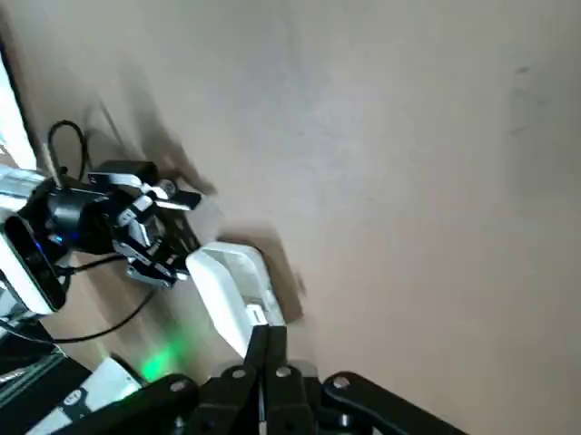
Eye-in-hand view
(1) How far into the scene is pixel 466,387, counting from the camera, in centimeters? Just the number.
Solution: 27.8
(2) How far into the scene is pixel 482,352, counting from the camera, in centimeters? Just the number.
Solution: 25.2
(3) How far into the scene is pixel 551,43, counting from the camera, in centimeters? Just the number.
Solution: 14.9
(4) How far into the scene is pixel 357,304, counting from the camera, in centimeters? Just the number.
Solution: 29.8
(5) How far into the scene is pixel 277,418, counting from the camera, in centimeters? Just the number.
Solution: 8.1
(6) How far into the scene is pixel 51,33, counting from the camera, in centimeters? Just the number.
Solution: 33.9
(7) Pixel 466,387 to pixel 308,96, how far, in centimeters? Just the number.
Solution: 25.4
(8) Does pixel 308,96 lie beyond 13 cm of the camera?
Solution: yep
